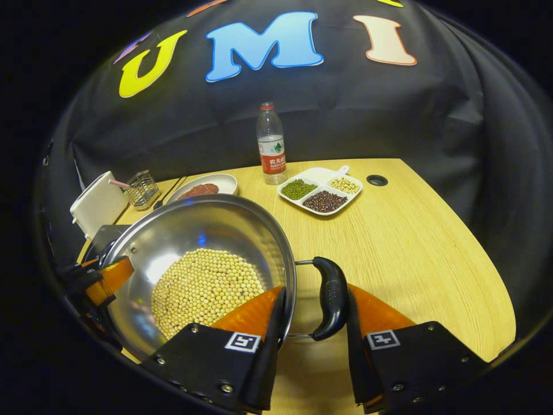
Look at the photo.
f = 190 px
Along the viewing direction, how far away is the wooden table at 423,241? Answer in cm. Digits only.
22.9
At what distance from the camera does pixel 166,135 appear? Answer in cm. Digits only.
52.7
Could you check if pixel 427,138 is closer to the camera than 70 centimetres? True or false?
true
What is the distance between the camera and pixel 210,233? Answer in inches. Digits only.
9.9
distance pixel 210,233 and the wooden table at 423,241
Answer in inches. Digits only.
13.3
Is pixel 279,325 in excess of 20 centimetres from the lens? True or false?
false
